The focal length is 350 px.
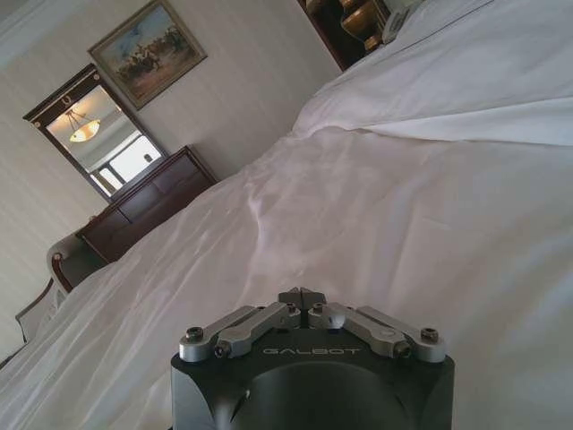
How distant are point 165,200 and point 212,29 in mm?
1533

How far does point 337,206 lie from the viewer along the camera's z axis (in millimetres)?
391

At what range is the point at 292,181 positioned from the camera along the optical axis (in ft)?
1.964

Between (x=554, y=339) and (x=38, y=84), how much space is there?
3.625m

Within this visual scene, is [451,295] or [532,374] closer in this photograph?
[532,374]

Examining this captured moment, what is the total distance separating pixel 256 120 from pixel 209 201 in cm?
224.6

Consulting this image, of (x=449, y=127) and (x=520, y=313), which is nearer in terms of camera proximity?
(x=520, y=313)

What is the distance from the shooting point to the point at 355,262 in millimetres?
267

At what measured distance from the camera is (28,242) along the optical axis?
3088mm

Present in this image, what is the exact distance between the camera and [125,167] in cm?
309.4

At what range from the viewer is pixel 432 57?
0.452 meters

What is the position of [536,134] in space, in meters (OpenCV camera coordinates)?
(0.175, -0.057, 0.239)

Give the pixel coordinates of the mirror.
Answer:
(94, 133)

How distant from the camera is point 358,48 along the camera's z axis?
9.907ft

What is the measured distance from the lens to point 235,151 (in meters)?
3.255

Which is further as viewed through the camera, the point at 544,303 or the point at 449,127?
the point at 449,127

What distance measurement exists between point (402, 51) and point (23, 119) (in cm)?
331.5

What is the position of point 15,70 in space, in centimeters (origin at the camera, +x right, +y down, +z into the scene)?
(-215.2, -119.1, 280.2)
